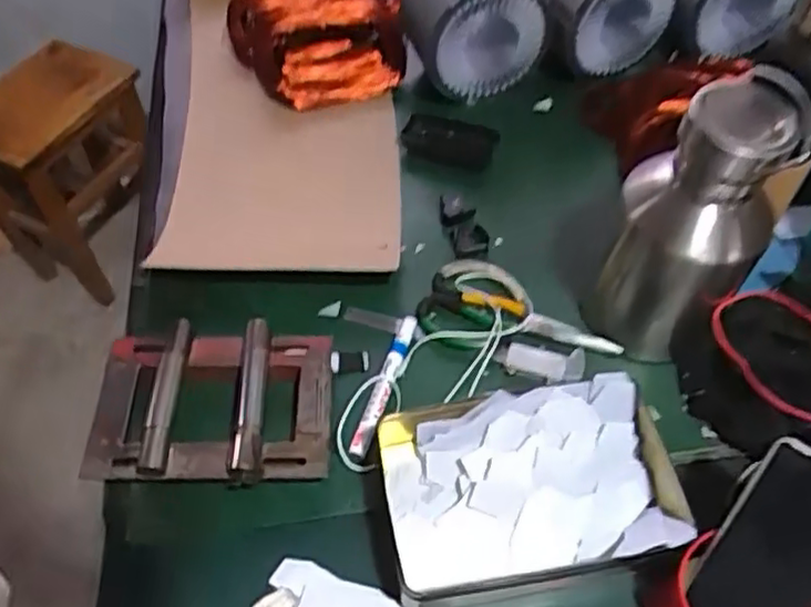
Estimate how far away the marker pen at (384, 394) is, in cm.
63.7
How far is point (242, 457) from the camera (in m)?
0.579
